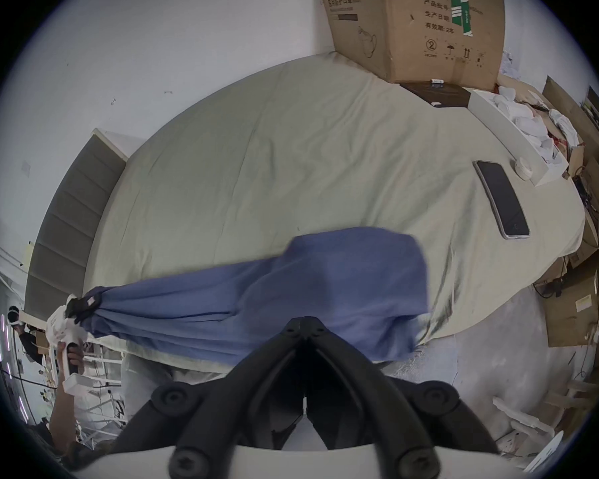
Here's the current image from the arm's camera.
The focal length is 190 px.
<question>How far away does the spot at [281, 90] sit from the point where this was shot?
Options: 108.2 cm | 50.7 cm</question>
<answer>50.7 cm</answer>
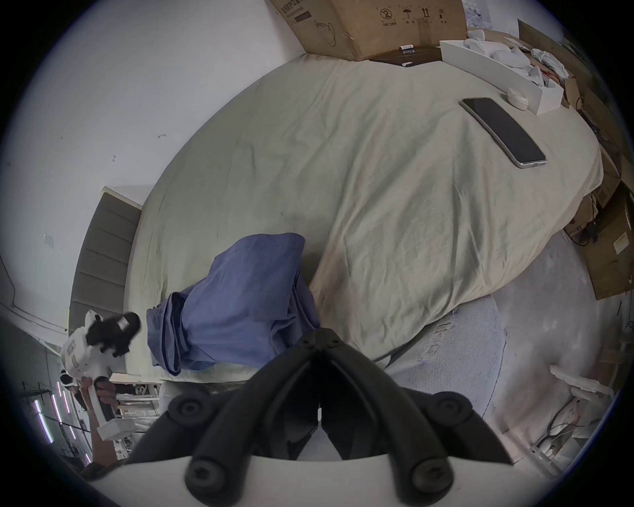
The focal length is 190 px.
<question>How far away does the spot at [445, 389] sit from the point where this was shot?
Options: 20.0 cm | 5.1 cm | 10.1 cm</question>
<answer>10.1 cm</answer>
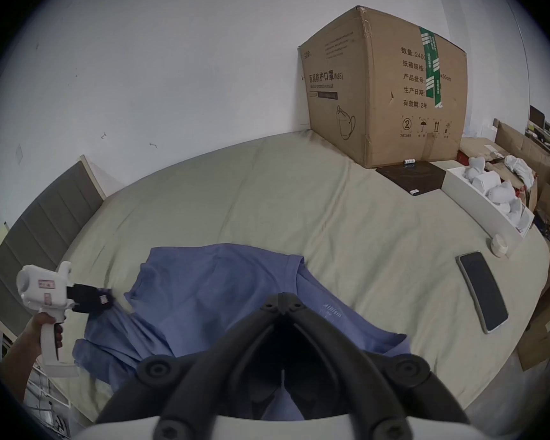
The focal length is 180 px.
<question>How far away does the spot at [213, 241] sit from the point where this was shot?
Options: 18.8 cm | 36.8 cm | 72.1 cm</question>
<answer>36.8 cm</answer>
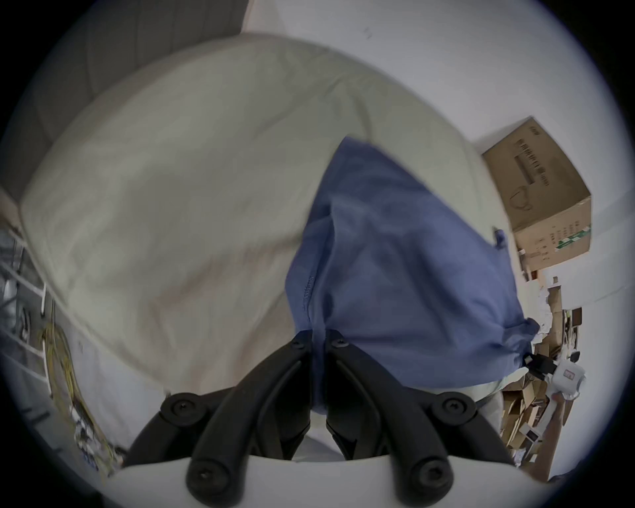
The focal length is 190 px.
<question>How far away does the spot at [245, 214] sit from the point where this was shot?
Options: 101.1 cm | 54.6 cm | 29.5 cm | 15.9 cm</question>
<answer>15.9 cm</answer>
